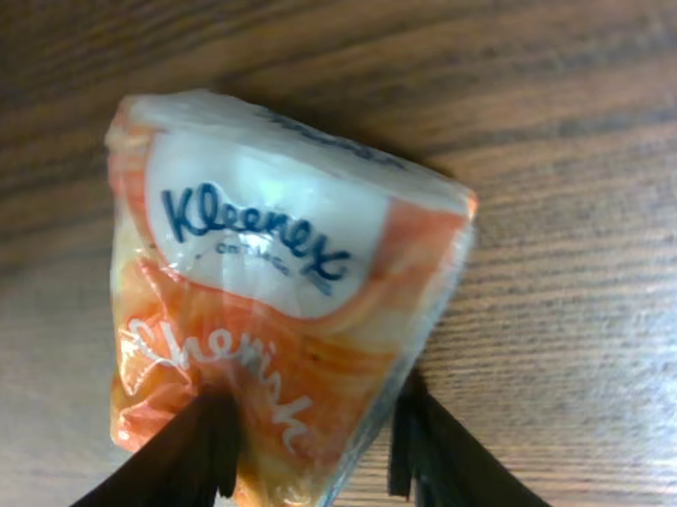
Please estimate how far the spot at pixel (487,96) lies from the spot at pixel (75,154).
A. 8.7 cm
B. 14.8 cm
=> A.
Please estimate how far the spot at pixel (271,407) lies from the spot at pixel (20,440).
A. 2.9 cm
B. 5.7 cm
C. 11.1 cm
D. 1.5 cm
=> C.
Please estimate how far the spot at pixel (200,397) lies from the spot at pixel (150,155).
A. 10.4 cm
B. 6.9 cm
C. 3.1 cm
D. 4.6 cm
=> D.
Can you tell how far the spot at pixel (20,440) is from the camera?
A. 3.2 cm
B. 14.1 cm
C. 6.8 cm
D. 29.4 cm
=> B.
